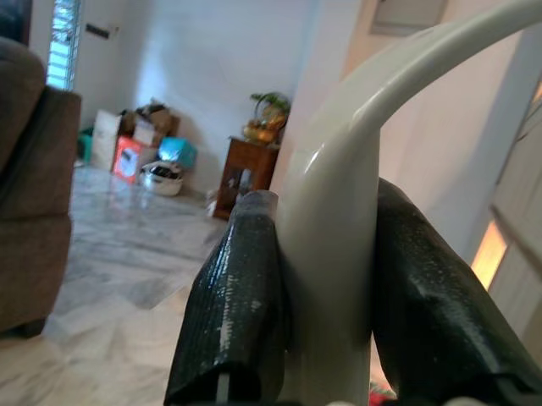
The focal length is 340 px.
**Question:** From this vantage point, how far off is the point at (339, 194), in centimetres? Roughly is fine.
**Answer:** about 6 cm

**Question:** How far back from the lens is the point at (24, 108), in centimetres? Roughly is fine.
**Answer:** about 87 cm

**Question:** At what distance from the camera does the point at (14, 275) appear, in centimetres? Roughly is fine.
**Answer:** about 91 cm

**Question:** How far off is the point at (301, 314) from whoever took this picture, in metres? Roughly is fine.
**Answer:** about 0.07 m

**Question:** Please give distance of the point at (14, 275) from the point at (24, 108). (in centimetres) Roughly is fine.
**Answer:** about 44 cm

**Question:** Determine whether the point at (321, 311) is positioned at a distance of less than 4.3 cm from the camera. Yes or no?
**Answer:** no

